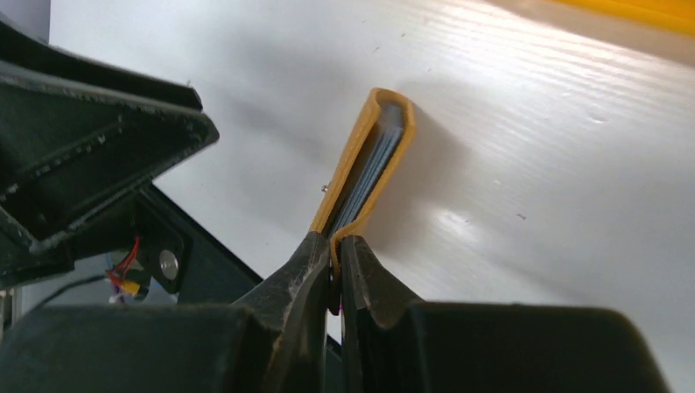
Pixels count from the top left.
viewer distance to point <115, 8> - 377 mm
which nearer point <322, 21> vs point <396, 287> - point <396, 287>
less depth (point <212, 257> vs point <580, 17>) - point <580, 17>
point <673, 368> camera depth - 170 mm
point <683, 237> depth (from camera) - 161 mm
